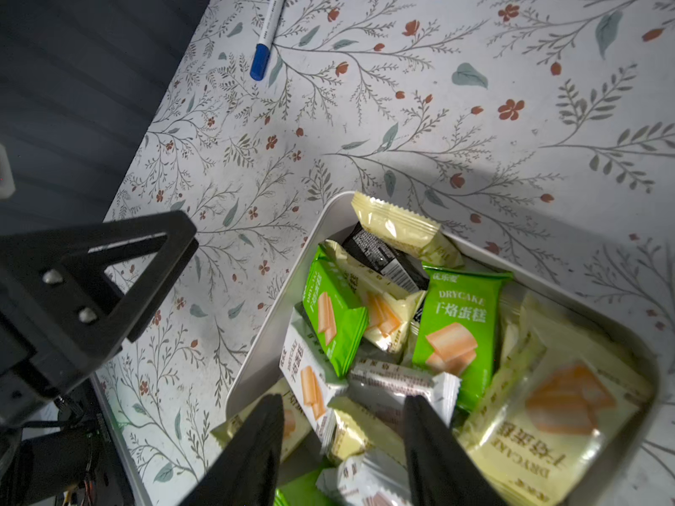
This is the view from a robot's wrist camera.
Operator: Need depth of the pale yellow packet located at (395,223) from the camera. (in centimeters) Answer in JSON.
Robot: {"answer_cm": 15.2}
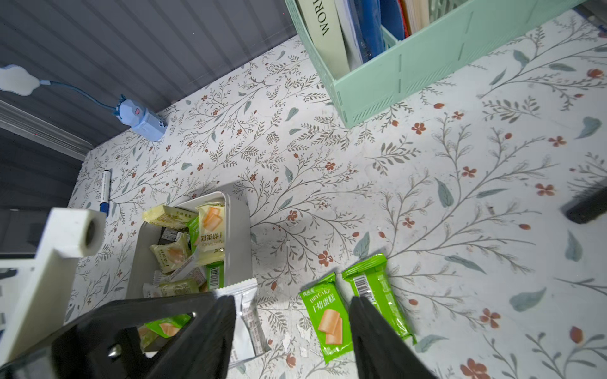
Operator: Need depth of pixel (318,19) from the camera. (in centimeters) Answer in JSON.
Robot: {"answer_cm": 28.2}
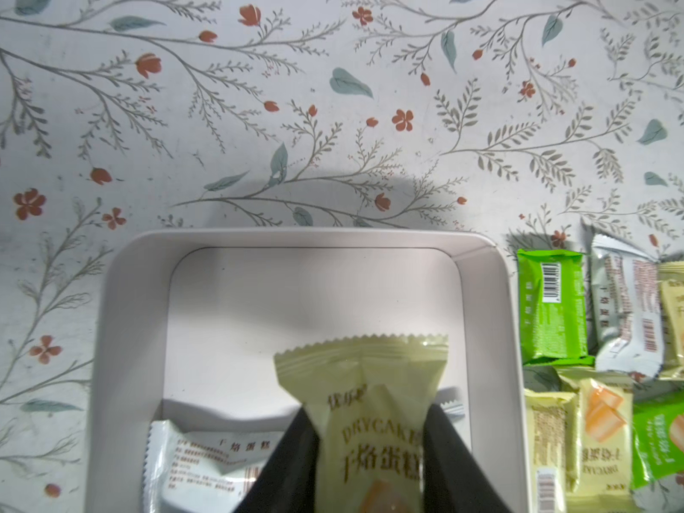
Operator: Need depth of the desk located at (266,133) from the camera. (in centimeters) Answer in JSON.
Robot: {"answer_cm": 19.7}
